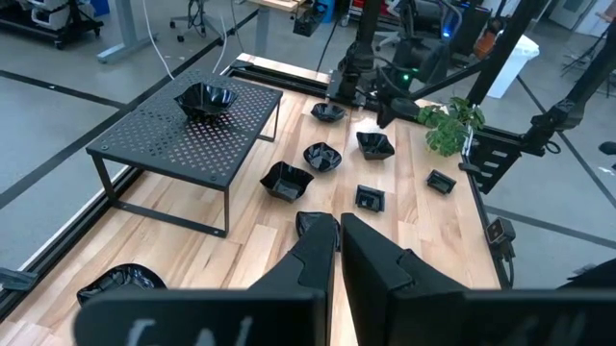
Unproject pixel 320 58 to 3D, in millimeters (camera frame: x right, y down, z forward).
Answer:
(100, -1229, 3244)

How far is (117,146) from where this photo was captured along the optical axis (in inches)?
18.13

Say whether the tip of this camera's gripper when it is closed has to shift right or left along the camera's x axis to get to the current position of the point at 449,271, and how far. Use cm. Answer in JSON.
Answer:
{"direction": "right", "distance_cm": 24.8}

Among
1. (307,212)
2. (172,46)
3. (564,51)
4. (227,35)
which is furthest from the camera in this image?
(564,51)

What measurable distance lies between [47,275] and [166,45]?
290.2cm

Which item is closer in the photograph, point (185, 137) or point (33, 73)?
point (185, 137)

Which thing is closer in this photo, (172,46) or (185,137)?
(185,137)

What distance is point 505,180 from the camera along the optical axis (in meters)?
2.361

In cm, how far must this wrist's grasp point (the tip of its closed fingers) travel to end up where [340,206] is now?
53.9

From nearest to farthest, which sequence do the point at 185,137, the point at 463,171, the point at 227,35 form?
the point at 185,137, the point at 463,171, the point at 227,35

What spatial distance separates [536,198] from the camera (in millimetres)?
2267

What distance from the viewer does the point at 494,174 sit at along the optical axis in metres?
1.004

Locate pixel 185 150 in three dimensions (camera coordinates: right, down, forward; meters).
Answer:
(-0.193, -0.039, 0.480)

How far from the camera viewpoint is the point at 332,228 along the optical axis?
0.303 ft

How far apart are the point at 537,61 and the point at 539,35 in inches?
48.11

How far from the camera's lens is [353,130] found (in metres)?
0.868

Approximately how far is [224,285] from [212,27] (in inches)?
126.03

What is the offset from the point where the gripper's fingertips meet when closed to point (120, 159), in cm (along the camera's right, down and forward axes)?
(-28.5, -4.3, 33.8)

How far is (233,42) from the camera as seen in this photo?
306.6cm

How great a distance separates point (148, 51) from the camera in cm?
273.6

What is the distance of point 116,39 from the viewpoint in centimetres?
278.0

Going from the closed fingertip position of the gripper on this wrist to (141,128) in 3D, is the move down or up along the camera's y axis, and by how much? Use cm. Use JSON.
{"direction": "up", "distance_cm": 9.6}

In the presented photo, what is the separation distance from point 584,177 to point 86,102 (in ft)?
12.811

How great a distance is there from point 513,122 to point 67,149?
3.570 metres

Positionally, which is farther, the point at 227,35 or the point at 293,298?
the point at 227,35

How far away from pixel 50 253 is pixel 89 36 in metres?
3.083

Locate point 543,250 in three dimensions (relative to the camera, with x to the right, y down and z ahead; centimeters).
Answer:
(142.7, 45.8, 188.8)
